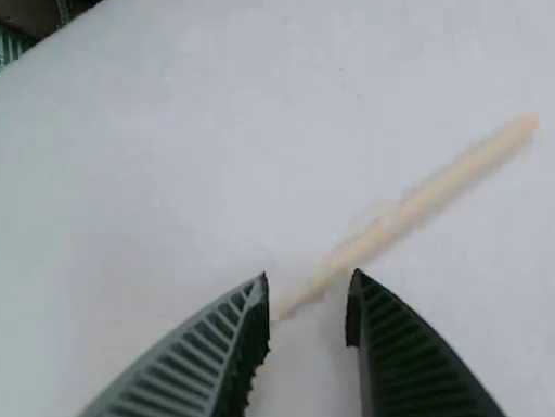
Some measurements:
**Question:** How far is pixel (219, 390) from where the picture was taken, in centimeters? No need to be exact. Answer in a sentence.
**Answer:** The distance from the camera to pixel (219, 390) is 9cm.

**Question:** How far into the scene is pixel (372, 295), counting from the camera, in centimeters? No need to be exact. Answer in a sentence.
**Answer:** Along the camera's viewing axis, pixel (372, 295) is 12cm out.

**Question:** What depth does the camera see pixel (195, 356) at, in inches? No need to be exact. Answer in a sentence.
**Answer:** Measured from the camera, pixel (195, 356) is 4in away.

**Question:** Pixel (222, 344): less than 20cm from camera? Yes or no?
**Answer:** yes

